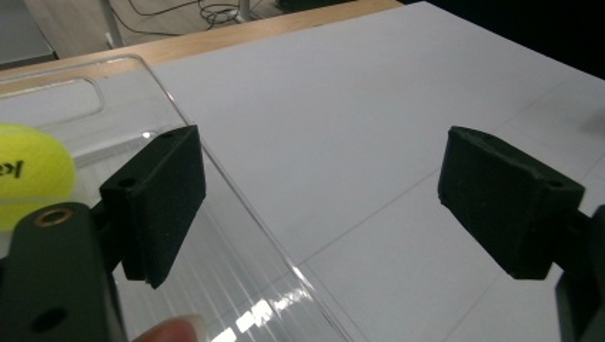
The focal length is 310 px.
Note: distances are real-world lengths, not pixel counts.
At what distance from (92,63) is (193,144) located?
395 mm

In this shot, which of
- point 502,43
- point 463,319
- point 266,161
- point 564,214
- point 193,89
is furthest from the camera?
point 502,43

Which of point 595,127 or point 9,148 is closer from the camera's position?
point 9,148

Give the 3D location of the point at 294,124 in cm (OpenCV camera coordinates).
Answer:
(-0.8, -4.7, 31.5)

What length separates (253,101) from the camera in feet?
1.098

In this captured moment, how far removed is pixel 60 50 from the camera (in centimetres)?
153.9

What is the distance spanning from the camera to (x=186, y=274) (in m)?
0.198

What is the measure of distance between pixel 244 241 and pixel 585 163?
368mm

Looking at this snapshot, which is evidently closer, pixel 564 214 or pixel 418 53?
pixel 564 214

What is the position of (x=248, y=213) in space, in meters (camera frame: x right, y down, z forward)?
(-0.040, 0.031, 0.231)

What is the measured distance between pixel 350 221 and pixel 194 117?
0.182m

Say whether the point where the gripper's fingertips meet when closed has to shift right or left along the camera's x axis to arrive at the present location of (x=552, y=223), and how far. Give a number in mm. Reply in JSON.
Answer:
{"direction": "right", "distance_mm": 53}

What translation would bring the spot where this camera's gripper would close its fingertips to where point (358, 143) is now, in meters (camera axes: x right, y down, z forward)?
(0.051, -0.023, 0.200)

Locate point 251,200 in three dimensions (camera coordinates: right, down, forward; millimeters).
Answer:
(-40, 23, 246)

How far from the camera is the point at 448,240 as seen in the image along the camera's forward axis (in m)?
0.243

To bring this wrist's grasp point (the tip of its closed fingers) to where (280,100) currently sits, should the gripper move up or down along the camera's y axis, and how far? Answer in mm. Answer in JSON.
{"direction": "up", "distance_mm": 73}

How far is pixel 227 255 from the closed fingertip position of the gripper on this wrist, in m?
0.132

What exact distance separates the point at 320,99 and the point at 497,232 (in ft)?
0.951

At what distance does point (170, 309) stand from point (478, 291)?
205 millimetres

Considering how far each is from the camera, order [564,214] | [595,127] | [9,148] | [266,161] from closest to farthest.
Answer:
1. [564,214]
2. [9,148]
3. [266,161]
4. [595,127]

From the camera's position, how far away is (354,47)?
0.449 meters

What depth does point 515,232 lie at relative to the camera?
2.96 inches

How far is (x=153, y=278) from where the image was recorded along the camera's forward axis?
7.5 cm

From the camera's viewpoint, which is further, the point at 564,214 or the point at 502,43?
the point at 502,43

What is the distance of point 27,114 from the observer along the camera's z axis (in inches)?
11.25

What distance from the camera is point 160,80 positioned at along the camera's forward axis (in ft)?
1.122
